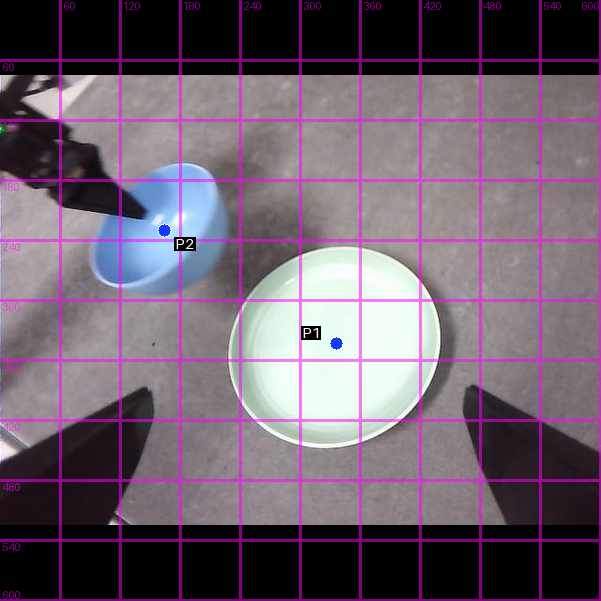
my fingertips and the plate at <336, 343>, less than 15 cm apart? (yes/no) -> No.
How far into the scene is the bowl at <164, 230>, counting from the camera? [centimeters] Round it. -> ~43 cm.
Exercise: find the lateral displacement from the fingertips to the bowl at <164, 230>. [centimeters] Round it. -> 15 cm to the left.
